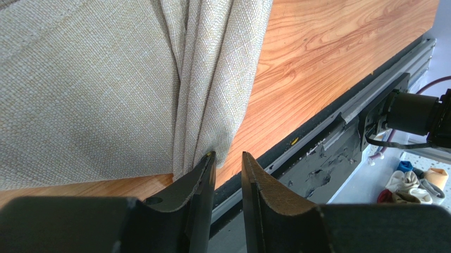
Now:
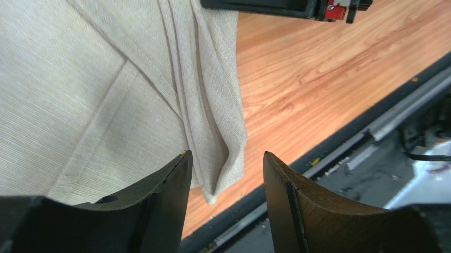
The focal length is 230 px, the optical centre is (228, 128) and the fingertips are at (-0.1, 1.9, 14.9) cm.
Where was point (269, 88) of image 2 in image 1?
[279, 46]
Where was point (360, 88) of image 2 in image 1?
[345, 68]
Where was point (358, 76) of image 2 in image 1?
[346, 55]
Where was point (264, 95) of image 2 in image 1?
[273, 53]
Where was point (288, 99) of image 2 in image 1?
[292, 65]
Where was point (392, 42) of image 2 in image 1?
[373, 29]
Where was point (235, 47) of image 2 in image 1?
out of view
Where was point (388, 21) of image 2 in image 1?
[375, 6]
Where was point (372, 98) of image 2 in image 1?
[351, 82]
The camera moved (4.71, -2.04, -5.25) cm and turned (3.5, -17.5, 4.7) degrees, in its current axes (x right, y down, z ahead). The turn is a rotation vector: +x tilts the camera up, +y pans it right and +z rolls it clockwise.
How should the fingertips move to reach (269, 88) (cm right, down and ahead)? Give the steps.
Same point in image 1: (279, 46)
Lens distortion: small
Without the rotation = (279, 46) rotated by (-3.5, 17.5, -4.7) degrees = (351, 46)
Parallax in x = 351 - 269 = 82 px
Pixels from centre = 351 - 228 = 123 px
Depth = (focal length * move right - pixels from centre * move ahead) / parallax = (230 * 4.71 - 123 * (-5.25)) / 82 = (1083.3 - (-645.75)) / 82 = 1729.05 / 82 = 21.1 cm
Right of the camera = (x - centre x) * depth / focal length = (269 - 228) * 21.1 / 230 = 3.8 cm
Down from the camera = (y - centre y) * depth / focal length = (88 - 128) * 21.1 / 230 = -3.7 cm
From the fingertips = (right, down, depth) - fingertips = (3.8, -3.7, 21.1) - (-0.1, 1.9, 14.9) = (3.9, -5.6, 6.2) cm
Between the fingers? no
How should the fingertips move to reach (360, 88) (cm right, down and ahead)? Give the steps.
Same point in image 1: (345, 68)
Lens distortion: small
Without the rotation = (345, 68) rotated by (-3.5, 17.5, -4.7) degrees = (443, 56)
Parallax in x = 443 - 360 = 83 px
Pixels from centre = 443 - 228 = 215 px
Depth = (focal length * move right - pixels from centre * move ahead) / parallax = (230 * 4.71 - 215 * (-5.25)) / 83 = (1083.3 - (-1128.75)) / 83 = 2212.05 / 83 = 26.7 cm
Right of the camera ≈ 15.5 cm
Down from the camera ≈ -4.7 cm
From the fingertips = (right, down, depth) - fingertips = (15.5, -4.7, 26.7) - (-0.1, 1.9, 14.9) = (15.6, -6.6, 11.8) cm
Between the fingers? no
